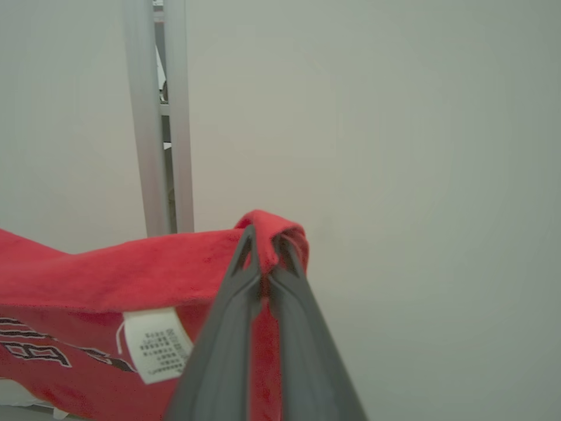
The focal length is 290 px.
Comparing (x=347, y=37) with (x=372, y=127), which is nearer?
(x=347, y=37)

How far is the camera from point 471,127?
0.405 m

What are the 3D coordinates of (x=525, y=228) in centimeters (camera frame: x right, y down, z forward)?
(36.2, 2.7, 44.7)

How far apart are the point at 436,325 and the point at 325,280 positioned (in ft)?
0.667

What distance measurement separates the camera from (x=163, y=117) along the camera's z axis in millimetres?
420

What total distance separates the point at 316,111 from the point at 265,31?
0.124m

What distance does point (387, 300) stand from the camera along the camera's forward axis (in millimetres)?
496

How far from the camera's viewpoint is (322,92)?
0.398 m

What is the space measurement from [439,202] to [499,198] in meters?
0.084

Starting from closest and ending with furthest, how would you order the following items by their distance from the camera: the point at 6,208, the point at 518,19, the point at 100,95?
1. the point at 518,19
2. the point at 100,95
3. the point at 6,208

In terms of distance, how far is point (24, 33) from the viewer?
1.263ft

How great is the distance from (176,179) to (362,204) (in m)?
0.295

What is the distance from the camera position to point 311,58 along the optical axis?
38.4 cm

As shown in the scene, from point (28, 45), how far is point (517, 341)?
0.922 m

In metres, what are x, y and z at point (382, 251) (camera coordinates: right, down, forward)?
(0.160, 0.065, 0.470)

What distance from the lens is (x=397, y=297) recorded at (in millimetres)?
493

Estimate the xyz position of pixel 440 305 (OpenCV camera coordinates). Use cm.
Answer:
(26.3, 15.7, 49.4)

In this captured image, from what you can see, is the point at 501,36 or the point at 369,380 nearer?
the point at 501,36

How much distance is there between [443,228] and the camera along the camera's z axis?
45.3 centimetres

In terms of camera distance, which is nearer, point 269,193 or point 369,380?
point 269,193

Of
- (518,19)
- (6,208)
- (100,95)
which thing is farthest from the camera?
(6,208)

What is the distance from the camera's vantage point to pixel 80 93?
411 mm

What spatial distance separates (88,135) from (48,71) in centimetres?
11.1
